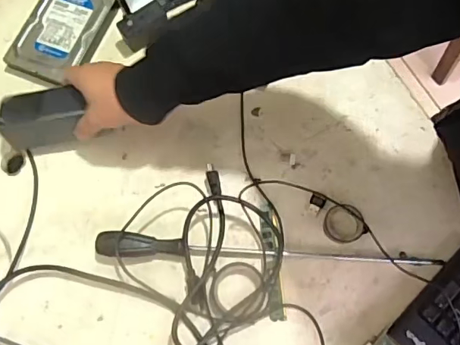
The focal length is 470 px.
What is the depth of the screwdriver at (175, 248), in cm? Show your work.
Opposite edges: (95, 246), (441, 261)
Real size across the line of sight ≈ 40.3 cm
Apparent size = √((441 - 95)² + (261 - 246)²) = 346 px
Depth = focal length × real size / apparent size = 470 × 40.3 / 346 = 54.7 cm
